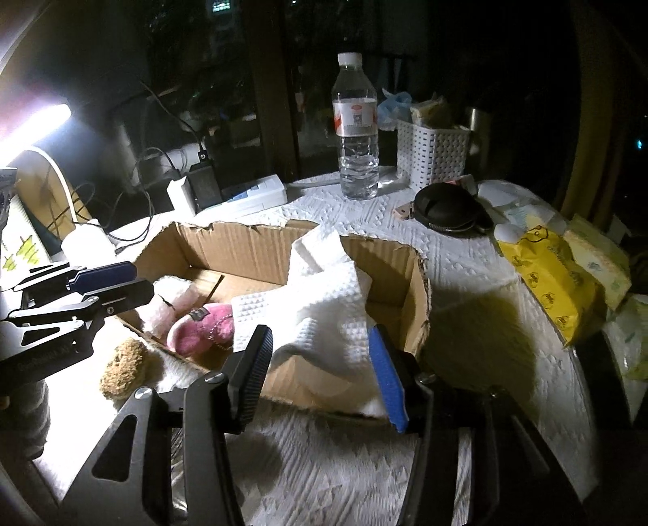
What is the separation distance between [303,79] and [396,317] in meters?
0.412

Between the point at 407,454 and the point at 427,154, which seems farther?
the point at 427,154

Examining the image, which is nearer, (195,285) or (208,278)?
(195,285)

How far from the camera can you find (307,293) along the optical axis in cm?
16.7

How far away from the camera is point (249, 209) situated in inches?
14.30

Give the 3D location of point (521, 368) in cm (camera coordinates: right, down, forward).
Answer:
(17.6, 9.2, 15.2)

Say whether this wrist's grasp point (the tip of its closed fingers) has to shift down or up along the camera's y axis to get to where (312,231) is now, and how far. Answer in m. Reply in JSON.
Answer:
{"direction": "up", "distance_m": 0.062}

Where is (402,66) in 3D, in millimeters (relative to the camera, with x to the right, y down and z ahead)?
(153, -367, 338)

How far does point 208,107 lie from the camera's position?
0.353 metres

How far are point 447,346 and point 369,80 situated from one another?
0.326 m

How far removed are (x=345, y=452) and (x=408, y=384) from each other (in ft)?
0.364

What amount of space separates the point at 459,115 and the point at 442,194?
20.2 centimetres

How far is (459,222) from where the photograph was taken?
0.266 m

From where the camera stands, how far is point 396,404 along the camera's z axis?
0.071 meters

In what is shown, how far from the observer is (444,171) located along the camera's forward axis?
1.125 ft

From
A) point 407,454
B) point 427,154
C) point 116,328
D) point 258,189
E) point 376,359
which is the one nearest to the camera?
point 376,359

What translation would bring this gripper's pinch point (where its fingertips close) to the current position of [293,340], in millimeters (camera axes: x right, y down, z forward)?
(-16, 7, 8)

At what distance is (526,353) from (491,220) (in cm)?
19.9

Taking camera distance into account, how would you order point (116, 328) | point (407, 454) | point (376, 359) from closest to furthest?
point (376, 359) → point (407, 454) → point (116, 328)

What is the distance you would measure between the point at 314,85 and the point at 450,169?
0.906ft

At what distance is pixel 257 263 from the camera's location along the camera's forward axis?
240 mm

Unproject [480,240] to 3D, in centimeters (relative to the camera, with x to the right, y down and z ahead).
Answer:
(20.9, -3.1, 27.7)

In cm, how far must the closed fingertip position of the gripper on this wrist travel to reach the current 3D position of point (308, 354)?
1.7

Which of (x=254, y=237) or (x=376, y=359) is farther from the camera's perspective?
(x=254, y=237)

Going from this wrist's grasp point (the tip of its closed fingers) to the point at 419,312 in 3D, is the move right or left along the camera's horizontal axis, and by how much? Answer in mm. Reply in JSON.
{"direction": "right", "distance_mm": 63}

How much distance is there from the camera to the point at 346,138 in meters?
0.310

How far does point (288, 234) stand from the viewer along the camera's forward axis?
0.207 metres
